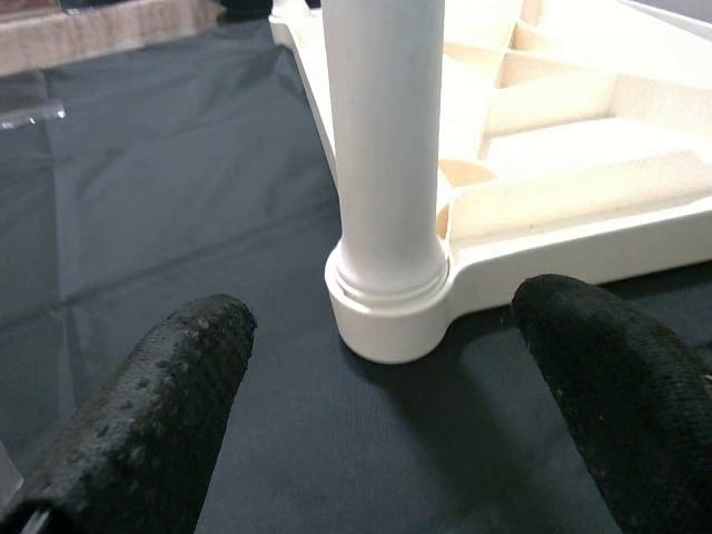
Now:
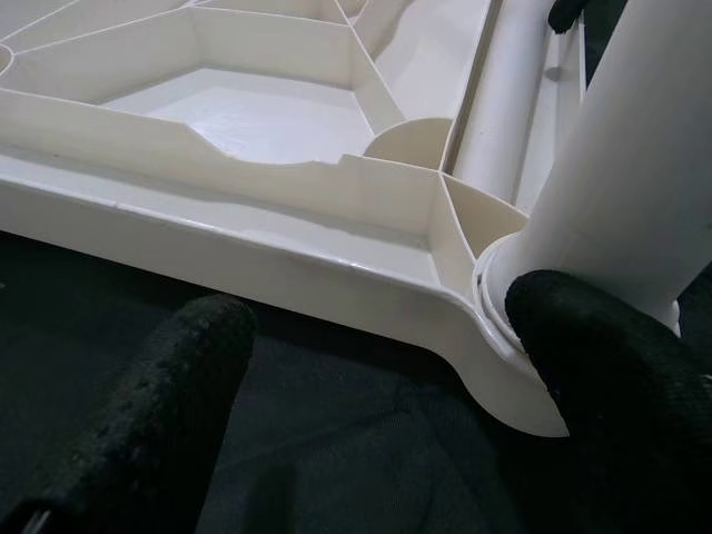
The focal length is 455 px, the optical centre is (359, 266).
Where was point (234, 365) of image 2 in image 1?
on the gripper
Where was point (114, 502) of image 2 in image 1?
on the gripper
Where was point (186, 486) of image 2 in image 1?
on the gripper
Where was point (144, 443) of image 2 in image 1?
on the gripper
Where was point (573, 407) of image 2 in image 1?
on the gripper
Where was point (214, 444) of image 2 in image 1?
on the gripper
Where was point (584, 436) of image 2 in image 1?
on the gripper
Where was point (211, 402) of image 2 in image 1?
on the gripper
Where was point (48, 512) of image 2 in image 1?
on the gripper
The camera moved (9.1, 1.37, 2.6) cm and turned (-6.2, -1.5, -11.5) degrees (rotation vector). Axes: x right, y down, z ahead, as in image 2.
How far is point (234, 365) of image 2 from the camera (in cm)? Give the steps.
Same point in image 1: it moves with the camera, so can't triangulate
Depth by eye ≈ 8.4 cm
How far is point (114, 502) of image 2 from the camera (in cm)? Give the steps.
Same point in image 1: it moves with the camera, so can't triangulate
Depth by eye ≈ 5.2 cm
